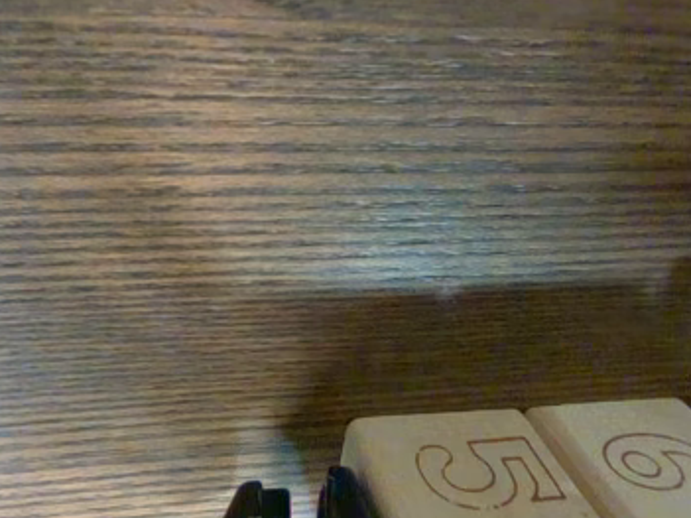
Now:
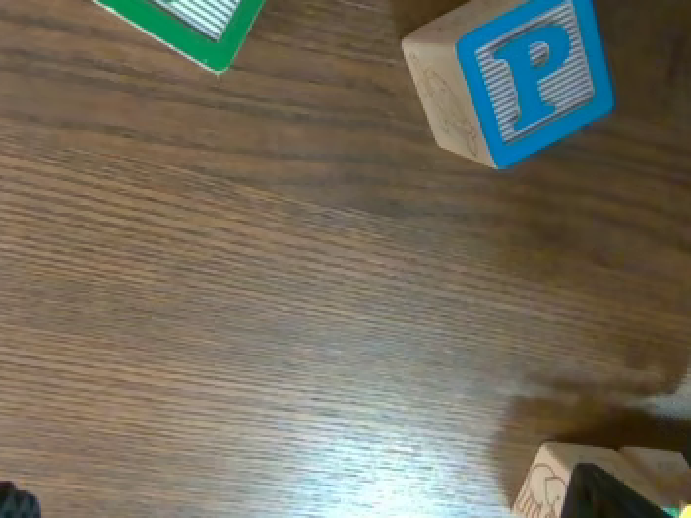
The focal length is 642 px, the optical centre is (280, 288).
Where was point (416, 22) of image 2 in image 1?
out of view
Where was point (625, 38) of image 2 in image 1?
out of view
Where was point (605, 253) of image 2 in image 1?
out of view
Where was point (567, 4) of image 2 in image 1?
out of view
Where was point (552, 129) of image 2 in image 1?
out of view
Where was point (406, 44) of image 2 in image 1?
out of view
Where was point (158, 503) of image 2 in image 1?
out of view
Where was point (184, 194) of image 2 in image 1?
out of view
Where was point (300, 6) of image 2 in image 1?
out of view
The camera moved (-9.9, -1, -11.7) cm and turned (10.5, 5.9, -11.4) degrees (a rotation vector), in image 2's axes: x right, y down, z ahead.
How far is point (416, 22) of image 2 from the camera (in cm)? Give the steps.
Same point in image 1: out of view, so can't triangulate
Estimated depth ≈ 15.5 cm
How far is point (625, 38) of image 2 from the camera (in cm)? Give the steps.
Same point in image 1: out of view, so can't triangulate
Estimated depth ≈ 16.7 cm
